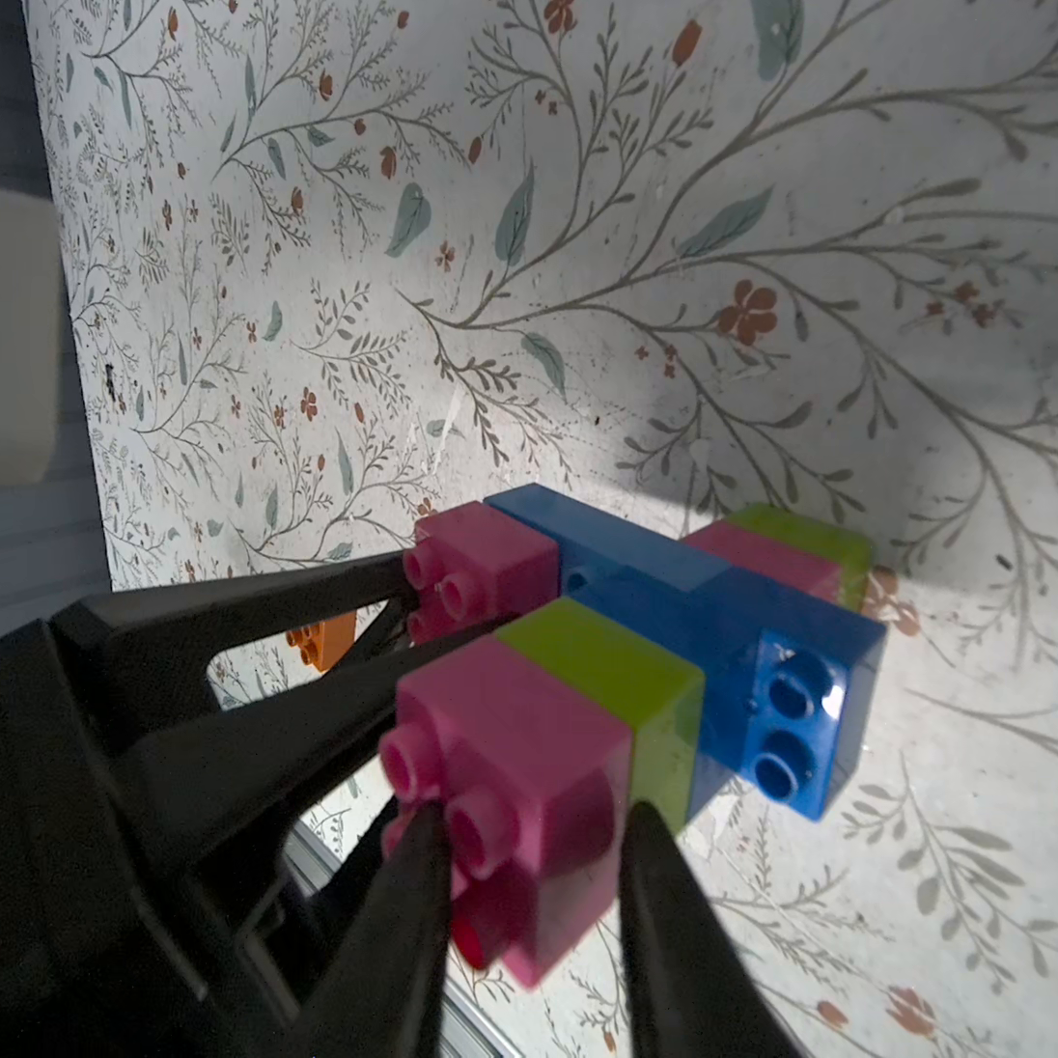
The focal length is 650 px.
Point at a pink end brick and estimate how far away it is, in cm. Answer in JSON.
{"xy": [505, 746], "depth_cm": 8.8}
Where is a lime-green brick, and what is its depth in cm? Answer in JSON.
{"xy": [646, 685], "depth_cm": 10.2}
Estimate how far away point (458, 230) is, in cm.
24.2
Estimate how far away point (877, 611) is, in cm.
16.2
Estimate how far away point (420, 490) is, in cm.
28.6
